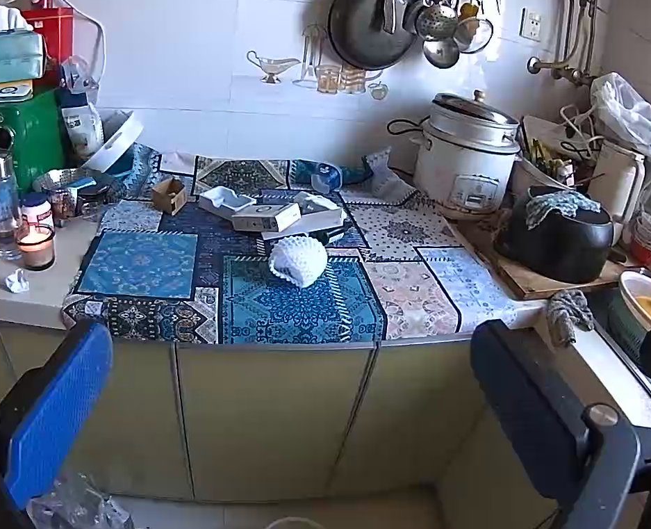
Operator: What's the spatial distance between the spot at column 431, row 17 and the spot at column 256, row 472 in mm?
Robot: approx. 1137 mm
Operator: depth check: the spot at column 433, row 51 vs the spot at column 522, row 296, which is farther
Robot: the spot at column 433, row 51
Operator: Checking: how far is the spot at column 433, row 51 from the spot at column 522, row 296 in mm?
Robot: approx. 613 mm
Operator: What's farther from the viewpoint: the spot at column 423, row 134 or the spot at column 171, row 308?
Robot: the spot at column 423, row 134
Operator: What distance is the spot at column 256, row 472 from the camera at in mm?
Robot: approx. 911 mm
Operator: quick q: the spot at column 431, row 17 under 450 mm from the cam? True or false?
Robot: false
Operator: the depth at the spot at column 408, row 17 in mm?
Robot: approx. 864 mm
